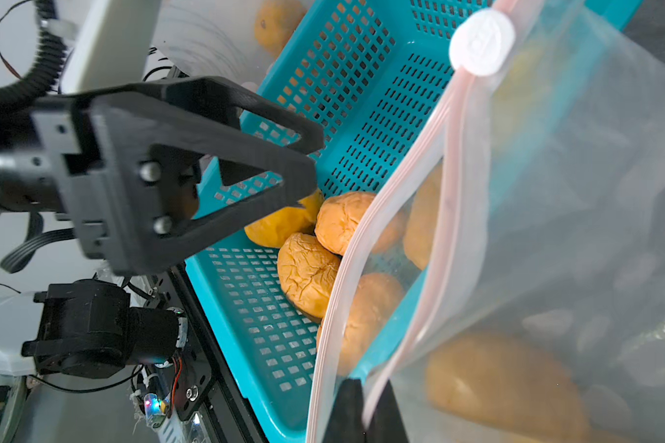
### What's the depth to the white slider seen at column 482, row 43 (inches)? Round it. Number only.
3

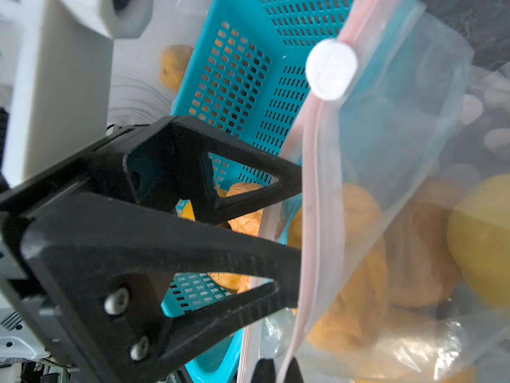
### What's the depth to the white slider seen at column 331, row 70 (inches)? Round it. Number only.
3

